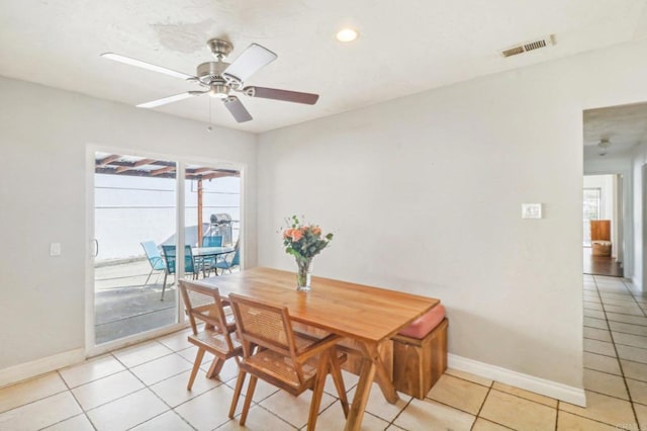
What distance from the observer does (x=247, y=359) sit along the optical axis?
2096mm

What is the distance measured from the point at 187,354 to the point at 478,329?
2.71 m

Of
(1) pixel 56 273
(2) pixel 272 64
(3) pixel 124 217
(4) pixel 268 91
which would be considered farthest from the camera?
(3) pixel 124 217

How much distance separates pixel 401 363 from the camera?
2451mm

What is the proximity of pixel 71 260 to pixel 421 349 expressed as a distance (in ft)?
10.5

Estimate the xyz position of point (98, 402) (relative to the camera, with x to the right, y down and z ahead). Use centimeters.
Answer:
(-166, 138, 238)

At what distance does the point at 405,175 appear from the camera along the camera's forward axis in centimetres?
314

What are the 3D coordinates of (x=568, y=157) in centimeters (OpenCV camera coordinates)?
(178, -42, 233)

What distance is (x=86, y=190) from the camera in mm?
3094

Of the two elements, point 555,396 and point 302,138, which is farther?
point 302,138

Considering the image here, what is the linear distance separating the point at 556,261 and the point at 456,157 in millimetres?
1114

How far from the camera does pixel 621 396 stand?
235 centimetres

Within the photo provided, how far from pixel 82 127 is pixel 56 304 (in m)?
1.64

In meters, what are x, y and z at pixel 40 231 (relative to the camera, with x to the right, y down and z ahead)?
(-2.48, 0.14, 2.82)

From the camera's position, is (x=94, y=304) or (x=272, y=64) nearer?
(x=272, y=64)

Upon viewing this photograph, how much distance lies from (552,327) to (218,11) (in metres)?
3.06

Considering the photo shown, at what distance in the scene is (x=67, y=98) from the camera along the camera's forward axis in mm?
2953

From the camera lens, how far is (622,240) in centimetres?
686

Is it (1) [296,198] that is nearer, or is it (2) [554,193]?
(2) [554,193]

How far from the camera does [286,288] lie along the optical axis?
2654 mm

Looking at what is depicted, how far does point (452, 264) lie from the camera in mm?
2852

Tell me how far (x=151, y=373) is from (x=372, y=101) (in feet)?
10.7

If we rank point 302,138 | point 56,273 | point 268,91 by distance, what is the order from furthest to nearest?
1. point 302,138
2. point 56,273
3. point 268,91
